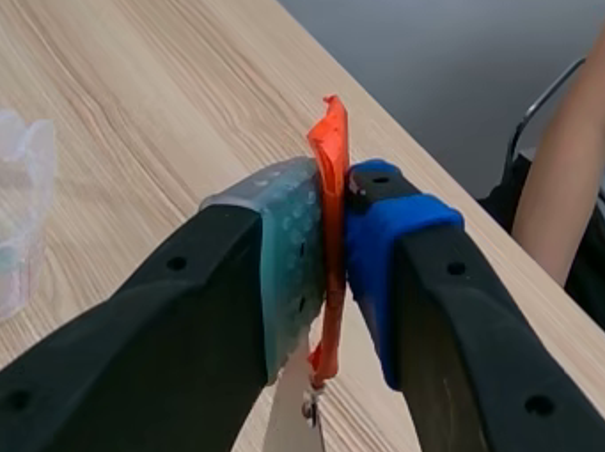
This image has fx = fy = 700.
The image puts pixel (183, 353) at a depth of 9 cm.
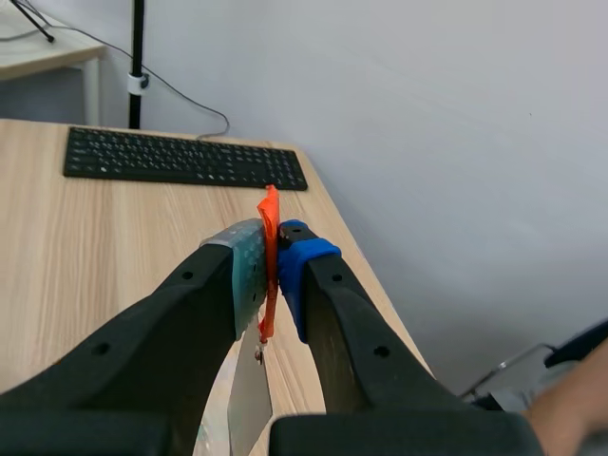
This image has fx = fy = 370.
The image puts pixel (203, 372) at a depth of 9 cm.
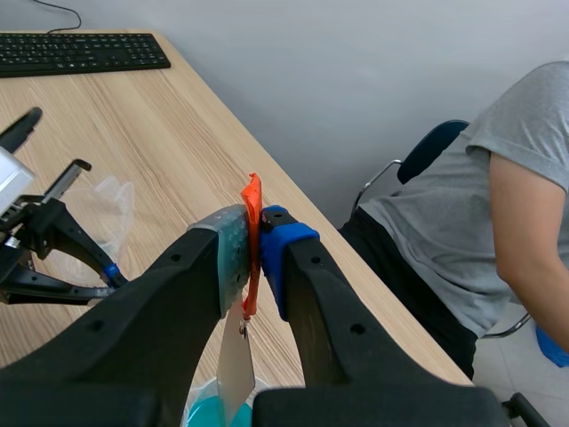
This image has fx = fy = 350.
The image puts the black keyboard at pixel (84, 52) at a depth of 67 cm.
